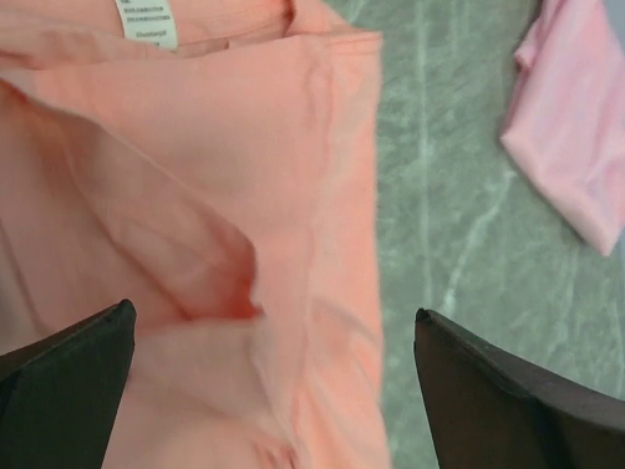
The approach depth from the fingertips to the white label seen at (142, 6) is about 15.1 cm.
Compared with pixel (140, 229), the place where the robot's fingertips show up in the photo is lower.
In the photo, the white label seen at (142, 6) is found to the left of the gripper.
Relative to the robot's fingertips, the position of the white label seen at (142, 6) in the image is higher.
